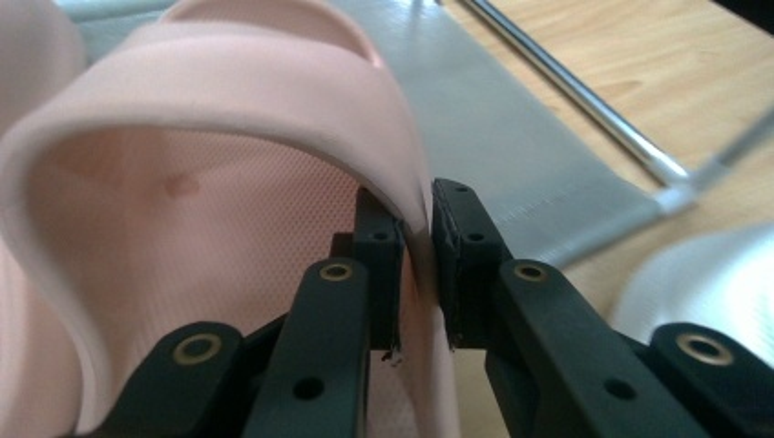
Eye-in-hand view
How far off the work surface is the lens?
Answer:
It's 0.14 m up.
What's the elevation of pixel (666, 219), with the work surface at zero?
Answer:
Its height is 0.00 m.
